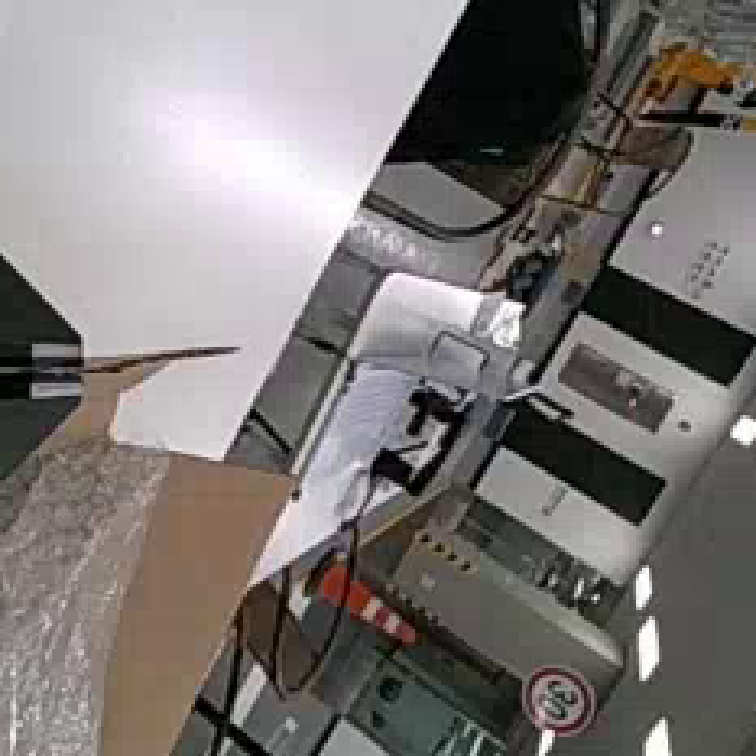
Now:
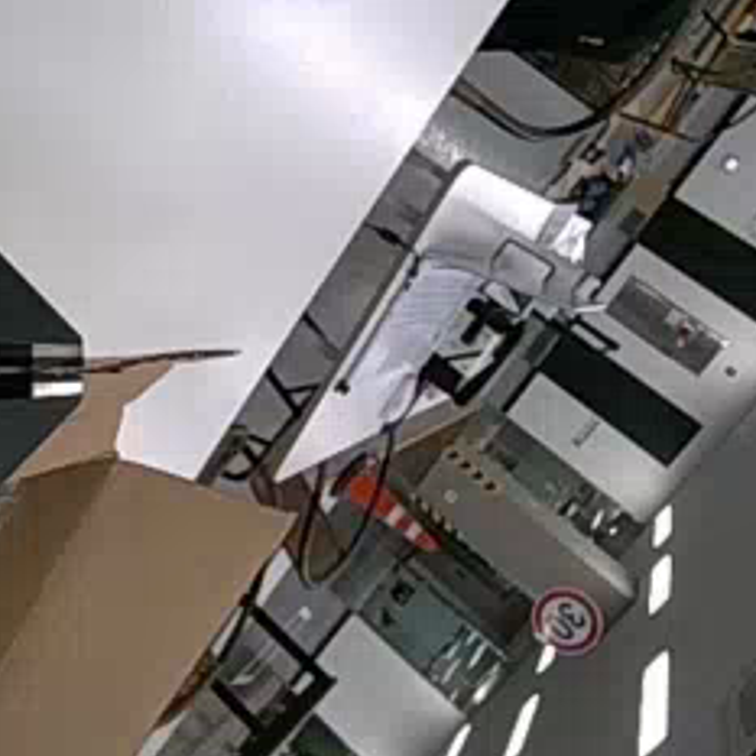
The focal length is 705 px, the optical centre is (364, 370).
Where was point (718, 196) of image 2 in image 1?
[649, 260]
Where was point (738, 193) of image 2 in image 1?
[665, 256]
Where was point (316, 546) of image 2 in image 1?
[288, 652]
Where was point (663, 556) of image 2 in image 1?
[647, 618]
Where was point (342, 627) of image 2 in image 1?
[331, 734]
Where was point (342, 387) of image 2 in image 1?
[296, 494]
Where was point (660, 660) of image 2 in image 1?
[658, 729]
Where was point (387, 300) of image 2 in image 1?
[328, 404]
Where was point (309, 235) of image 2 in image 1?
[229, 371]
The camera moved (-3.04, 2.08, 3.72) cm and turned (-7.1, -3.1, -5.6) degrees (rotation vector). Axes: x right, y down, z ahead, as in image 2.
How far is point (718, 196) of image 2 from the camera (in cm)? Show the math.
Match in image 1: (649, 260)
Lens distortion: small
Without the rotation = (649, 260) rotated by (7.1, 3.1, 5.6) degrees = (717, 197)
Shift in x = 717 - 718 = -1 px, too small to triangulate
Depth: about 900.1 cm
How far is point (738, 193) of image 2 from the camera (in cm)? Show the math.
Match in image 1: (665, 256)
Lens distortion: small
Without the rotation = (665, 256) rotated by (7.1, 3.1, 5.6) degrees = (735, 194)
Shift in x = 735 - 738 = -3 px, too small to triangulate
Depth: about 889.9 cm
